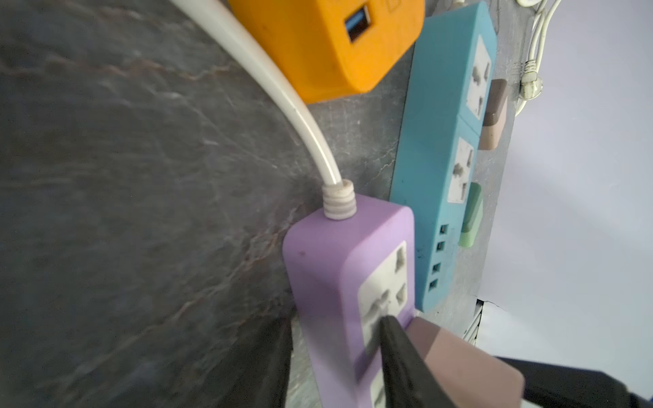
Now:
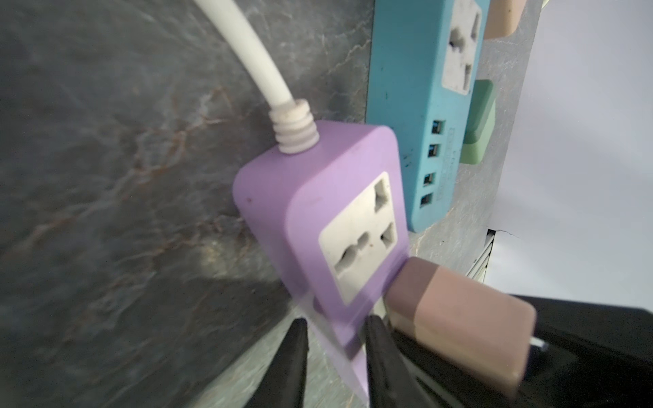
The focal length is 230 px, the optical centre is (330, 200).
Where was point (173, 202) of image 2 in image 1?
[260, 283]
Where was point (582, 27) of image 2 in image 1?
[547, 135]
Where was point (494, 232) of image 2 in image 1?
[482, 302]
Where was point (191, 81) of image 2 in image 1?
[287, 200]
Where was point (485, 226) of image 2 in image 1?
[474, 296]
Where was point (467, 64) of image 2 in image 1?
[464, 183]
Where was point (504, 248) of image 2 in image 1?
[492, 318]
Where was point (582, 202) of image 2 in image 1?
[561, 281]
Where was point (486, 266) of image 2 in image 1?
[475, 337]
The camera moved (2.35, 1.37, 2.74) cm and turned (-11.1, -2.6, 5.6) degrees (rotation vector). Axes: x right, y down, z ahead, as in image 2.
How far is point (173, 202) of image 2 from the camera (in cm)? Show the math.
Match in image 1: (260, 283)
Lens distortion: small
Without the rotation = (260, 283) rotated by (11.1, 2.6, -5.6) degrees = (280, 240)
Disparity in x = 280 − 173 = 107 px
Pixels from centre = 280 − 330 = -50 px
Depth = (focal length × move right − pixels from centre × move ahead) ÷ disparity = (230 × 2.35 − (-50) × 2.74) ÷ 107 = (540.5 − (-137)) ÷ 107 = 677.5 ÷ 107 = 6.3 cm
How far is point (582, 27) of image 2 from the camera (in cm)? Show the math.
Match in image 1: (547, 135)
Lens distortion: small, but non-square pixels can throw off triangulation
Depth by eye ≈ 32.9 cm
